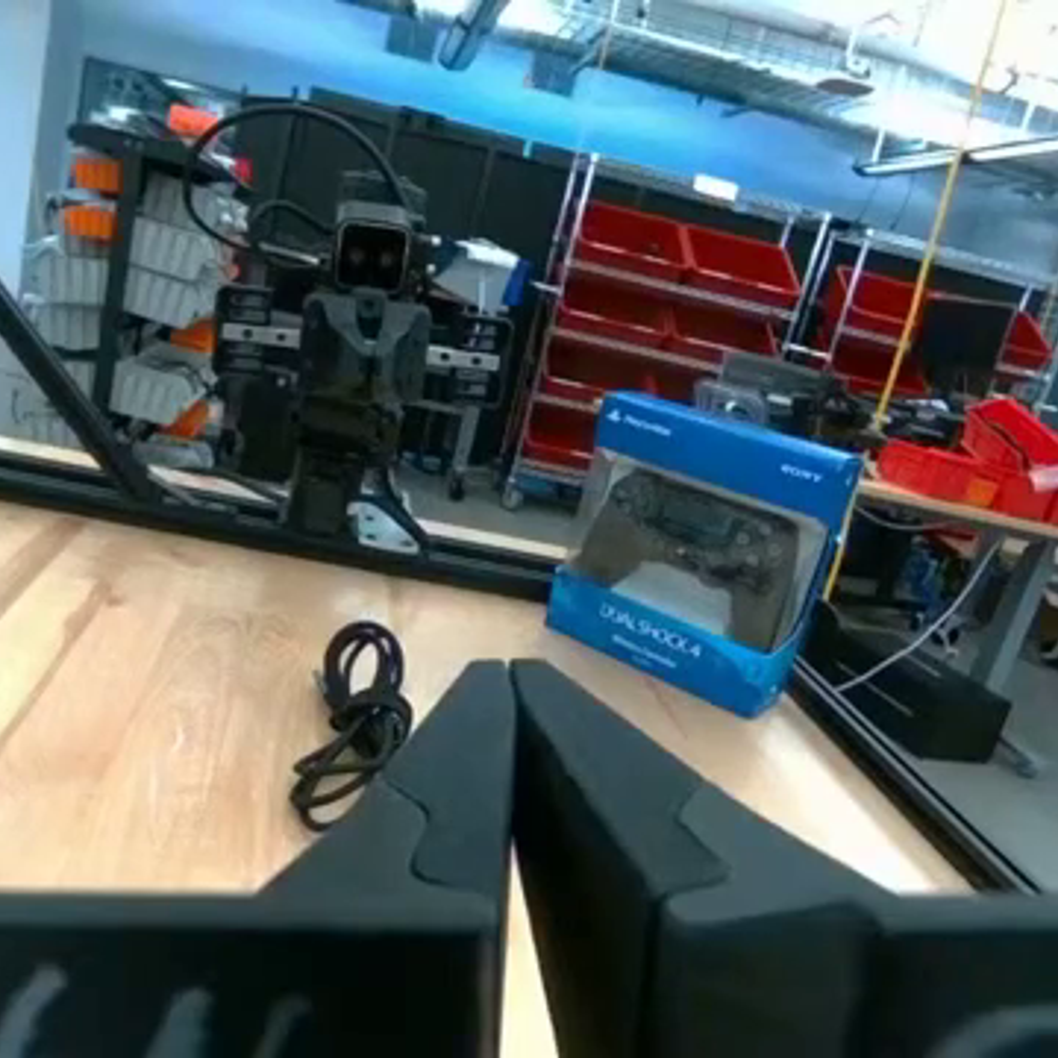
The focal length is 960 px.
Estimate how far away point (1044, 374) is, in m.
3.59
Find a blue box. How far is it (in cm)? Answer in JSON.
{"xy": [715, 498], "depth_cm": 64.3}
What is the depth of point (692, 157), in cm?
464.3
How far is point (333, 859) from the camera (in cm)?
6.3
